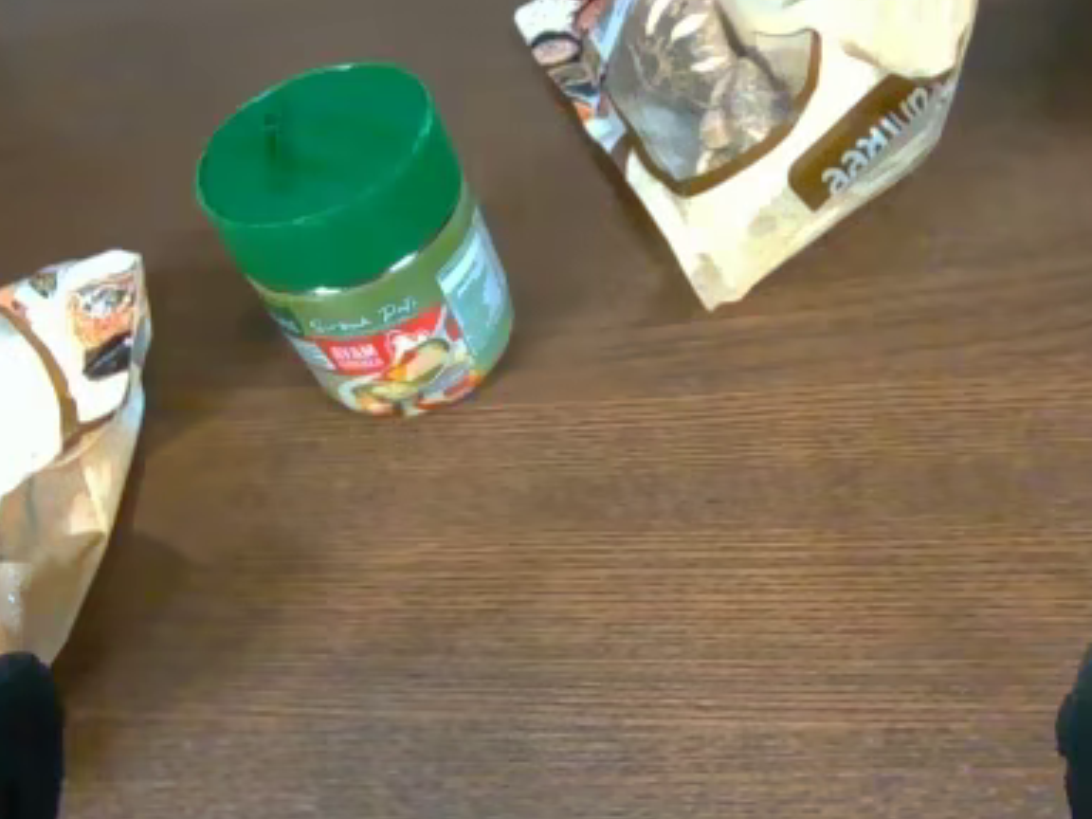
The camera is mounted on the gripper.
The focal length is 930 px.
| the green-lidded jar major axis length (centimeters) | 10 |
